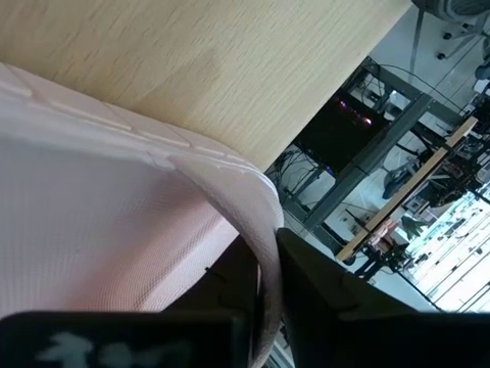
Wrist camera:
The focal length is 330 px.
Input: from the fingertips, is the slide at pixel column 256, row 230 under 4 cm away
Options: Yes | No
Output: Yes
